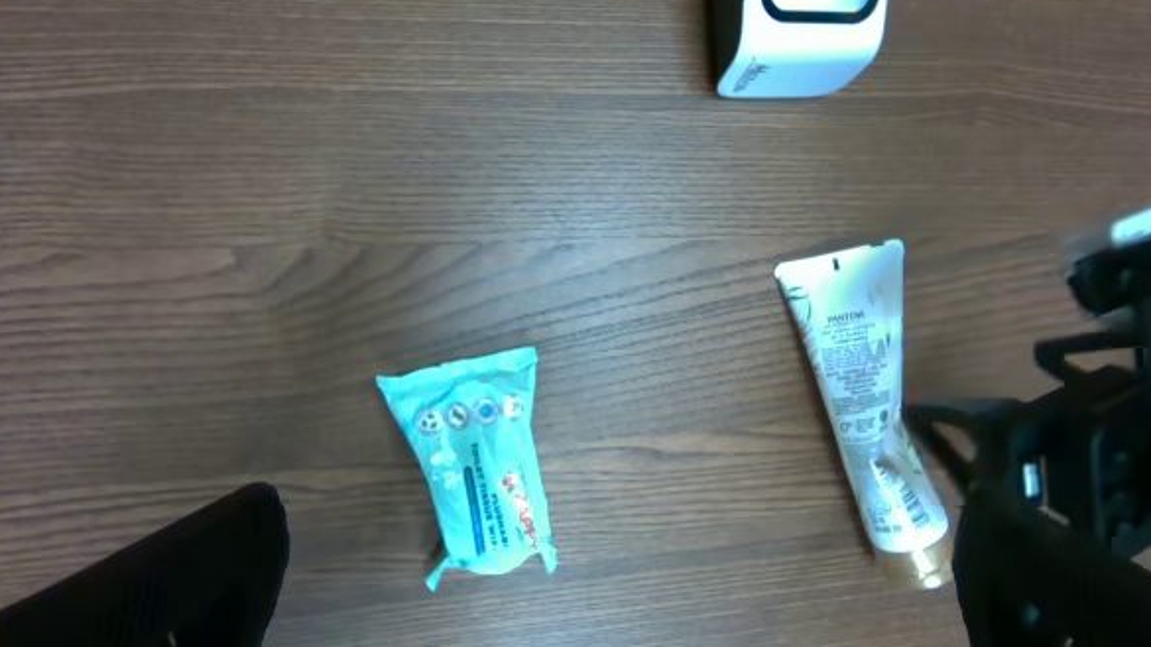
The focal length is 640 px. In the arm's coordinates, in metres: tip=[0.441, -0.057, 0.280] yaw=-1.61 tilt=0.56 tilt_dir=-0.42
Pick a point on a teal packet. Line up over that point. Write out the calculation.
Teal packet: pixel (461, 402)
Where the gripper would land: (499, 382)
Gap right in the picture ~ -0.021 m
Gap up in the picture ~ -0.011 m
Picture right, in the arm's axes = (cos(yaw), sin(yaw)) = (cos(-1.61), sin(-1.61)) = (-0.039, -0.999)
Picture up, in the arm's axes = (-sin(yaw), cos(yaw)) = (0.999, -0.039)
Move = gap right * picture right + gap up * picture up = -0.021 * (-0.039, -0.999) + (-0.011) * (0.999, -0.039) = (-0.010, 0.021) m
Goal = tip + move = (0.441, -0.057) + (-0.010, 0.021) = (0.431, -0.036) m
Distance to move = sqrt((-0.010)**2 + 0.021**2) = 0.023 m
Lined up before the move (within 0.02 m)? 0.023 >= 0.02, so no
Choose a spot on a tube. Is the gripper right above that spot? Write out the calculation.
Tube: pixel (841, 286)
Where the gripper would land: (499, 382)
Gap right in the picture ~ 0.218 m
Gap up in the picture ~ 0.060 m
Picture right, in the arm's axes = (cos(yaw), sin(yaw)) = (cos(-1.61), sin(-1.61)) = (-0.039, -0.999)
Picture up, in the arm's axes = (-sin(yaw), cos(yaw)) = (0.999, -0.039)
Move = gap right * picture right + gap up * picture up = 0.218 * (-0.039, -0.999) + 0.060 * (0.999, -0.039) = (0.051, -0.220) m
Goal = tip + move = (0.441, -0.057) + (0.051, -0.220) = (0.492, -0.277) m
Distance to move = sqrt(0.051**2 + (-0.220)**2) = 0.226 m
Lined up (within 0.02 m)? 0.226 >= 0.02, so no
